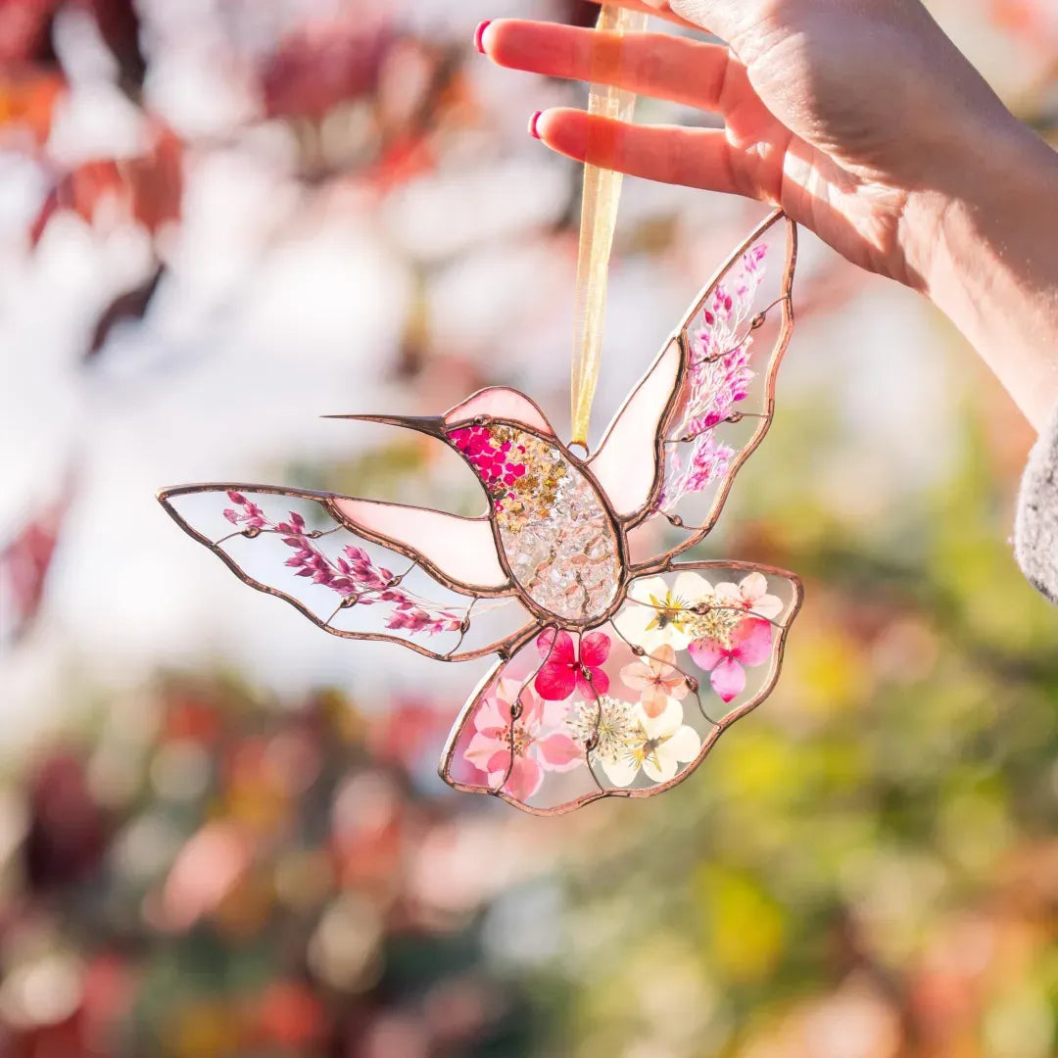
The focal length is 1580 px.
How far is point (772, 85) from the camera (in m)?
0.392
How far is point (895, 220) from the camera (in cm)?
42.5
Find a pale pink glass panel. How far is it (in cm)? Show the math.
Position in the image: (637, 439)
Opposite edges: (613, 509), (673, 342)
Size in the image = √((673 − 613)² + (509 − 342)²) = 177 px
Actual size ≈ 4.7 cm
Depth = focal length × actual size / size in the image = 1580 × 4.7 / 177 = 42.0 cm
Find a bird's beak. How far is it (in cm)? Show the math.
Position in the image: (402, 421)
Opposite edges: (325, 414), (444, 427)
Size in the image = √((444 − 325)² + (427 − 414)²) = 120 px
Actual size ≈ 2.9 cm
Depth = focal length × actual size / size in the image = 1580 × 2.9 / 120 = 38.2 cm
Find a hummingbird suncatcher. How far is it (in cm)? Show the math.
Position in the image: (566, 562)
Opposite edges: (328, 631), (767, 430)
Size in the image = √((767 − 328)² + (631 − 430)²) = 483 px
Actual size ≈ 12.9 cm
Depth = focal length × actual size / size in the image = 1580 × 12.9 / 483 = 42.2 cm
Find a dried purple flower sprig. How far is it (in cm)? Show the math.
Position in the image: (714, 383)
Opposite edges: (672, 507), (754, 248)
Size in the image = √((754 − 672)² + (507 − 248)²) = 272 px
Actual size ≈ 7.3 cm
Depth = focal length × actual size / size in the image = 1580 × 7.3 / 272 = 42.4 cm
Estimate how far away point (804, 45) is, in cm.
38.4
